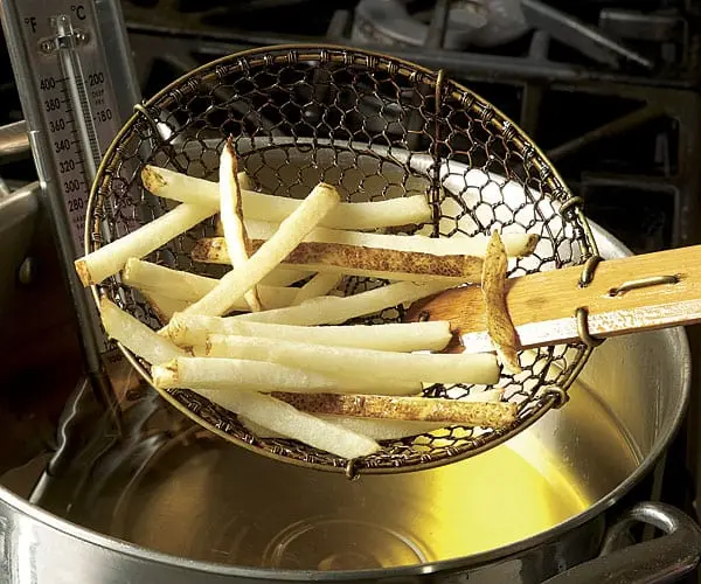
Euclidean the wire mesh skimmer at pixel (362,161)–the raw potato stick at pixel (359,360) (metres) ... 0.156
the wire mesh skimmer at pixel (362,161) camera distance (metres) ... 0.639
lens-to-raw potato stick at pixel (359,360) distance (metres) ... 0.501
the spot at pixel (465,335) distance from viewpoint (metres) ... 0.534
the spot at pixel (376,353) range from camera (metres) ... 0.504
